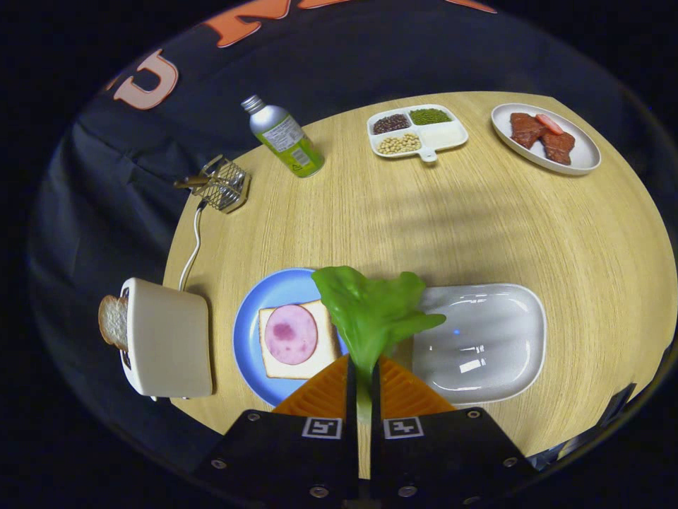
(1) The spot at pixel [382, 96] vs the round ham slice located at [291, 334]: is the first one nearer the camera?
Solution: No.
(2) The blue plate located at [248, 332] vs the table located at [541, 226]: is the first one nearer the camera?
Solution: No.
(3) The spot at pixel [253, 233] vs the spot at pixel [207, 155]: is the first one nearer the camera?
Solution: Yes.
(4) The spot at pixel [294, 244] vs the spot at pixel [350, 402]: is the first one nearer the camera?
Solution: No.
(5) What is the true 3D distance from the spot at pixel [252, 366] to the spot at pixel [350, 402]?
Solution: Around 25.2 centimeters.
